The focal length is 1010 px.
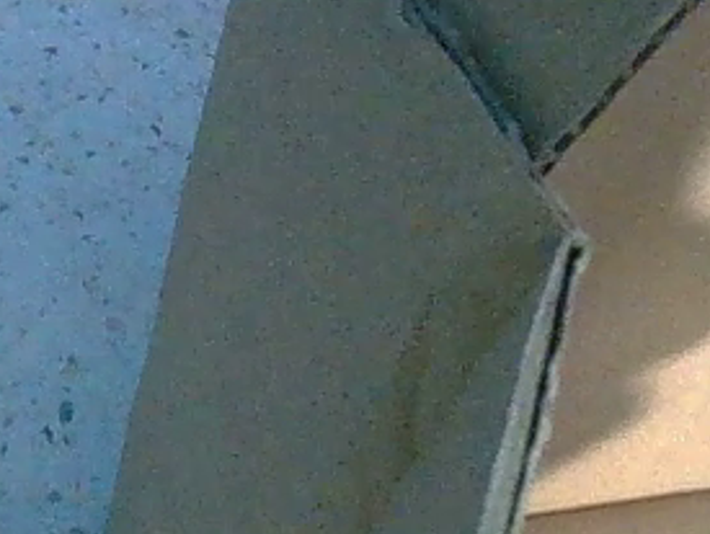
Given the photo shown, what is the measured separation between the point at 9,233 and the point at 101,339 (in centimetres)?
3.5

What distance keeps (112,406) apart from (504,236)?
0.547 ft

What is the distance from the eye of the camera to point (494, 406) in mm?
68

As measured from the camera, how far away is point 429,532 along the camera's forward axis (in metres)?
0.071

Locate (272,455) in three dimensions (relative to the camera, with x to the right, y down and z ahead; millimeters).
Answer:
(-9, 21, 112)

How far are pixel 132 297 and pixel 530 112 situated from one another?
178 mm

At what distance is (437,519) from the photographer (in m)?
0.071

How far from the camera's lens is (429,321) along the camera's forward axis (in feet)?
0.273

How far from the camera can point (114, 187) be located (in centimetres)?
25.6

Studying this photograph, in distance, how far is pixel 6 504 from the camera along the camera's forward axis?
20.4cm

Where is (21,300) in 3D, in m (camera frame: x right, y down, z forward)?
(-0.077, 0.008, 0.230)

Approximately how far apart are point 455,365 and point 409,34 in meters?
0.028

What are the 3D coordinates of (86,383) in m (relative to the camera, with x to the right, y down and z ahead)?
(-0.060, 0.026, 0.225)

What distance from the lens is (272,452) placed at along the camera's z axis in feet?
0.367

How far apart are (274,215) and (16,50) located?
0.612 feet

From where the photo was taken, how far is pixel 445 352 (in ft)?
0.267

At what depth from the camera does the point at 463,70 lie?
81mm
